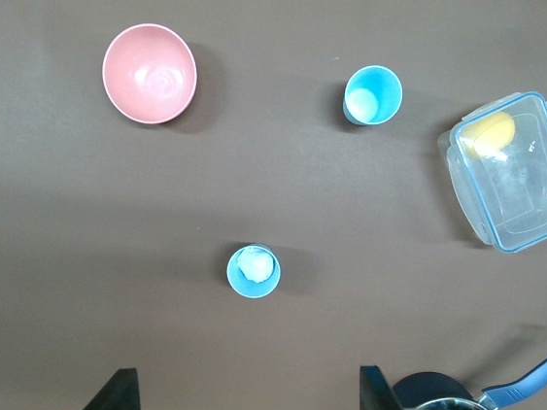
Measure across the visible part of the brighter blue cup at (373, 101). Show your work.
True span: about 8.2 cm
Edges: (373, 65), (373, 124)
Span in pixels = 124 - 65 = 59 px
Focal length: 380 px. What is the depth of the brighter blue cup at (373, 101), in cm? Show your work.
Depth = focal length * true span / span in pixels = 380 * 8.2 / 59 = 52.8 cm
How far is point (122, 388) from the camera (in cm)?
13.3
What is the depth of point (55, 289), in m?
0.63
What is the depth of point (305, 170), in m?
0.59
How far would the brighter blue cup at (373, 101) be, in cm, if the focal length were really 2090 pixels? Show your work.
Depth = focal length * true span / span in pixels = 2090 * 8.2 / 59 = 290.5 cm
